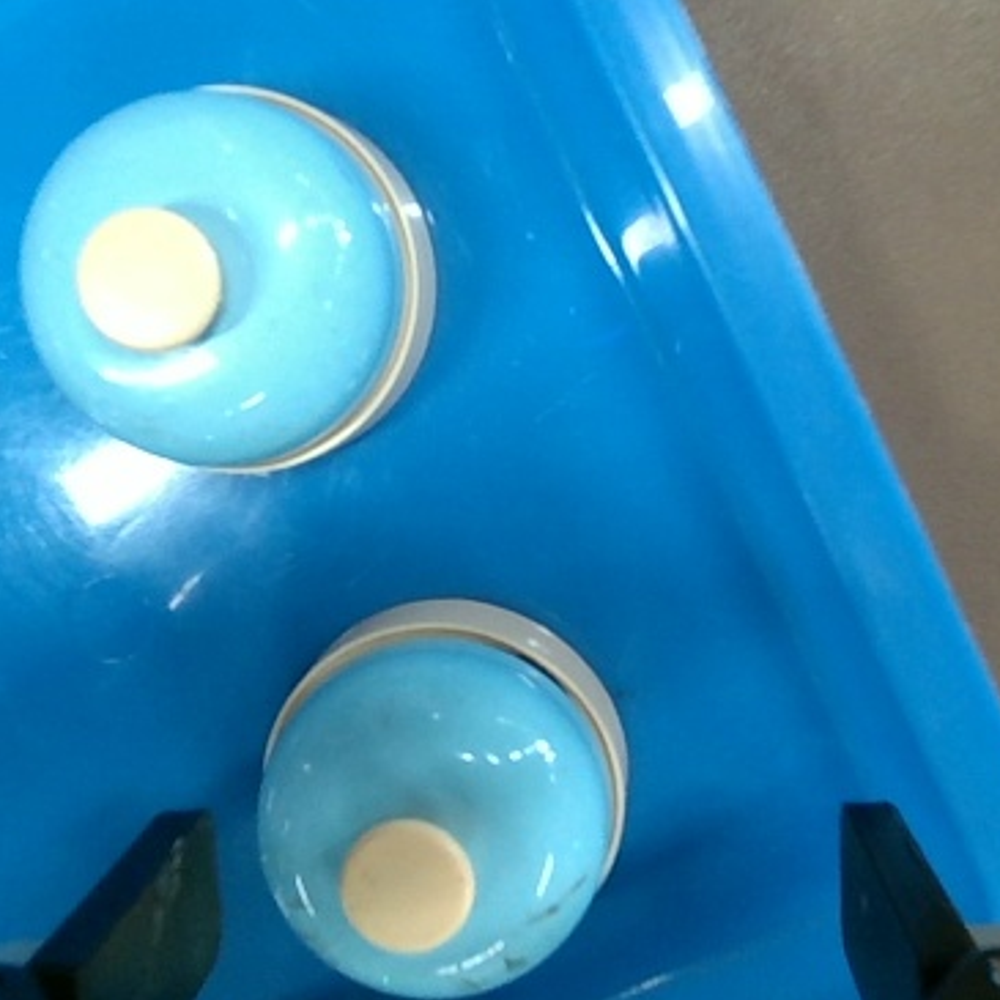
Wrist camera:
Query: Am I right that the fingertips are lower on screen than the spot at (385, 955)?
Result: no
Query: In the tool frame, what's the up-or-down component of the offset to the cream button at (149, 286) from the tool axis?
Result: 8.2 centimeters up
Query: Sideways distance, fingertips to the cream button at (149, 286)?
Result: 5.0 centimeters to the left
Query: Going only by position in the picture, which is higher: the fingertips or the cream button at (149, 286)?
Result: the cream button at (149, 286)
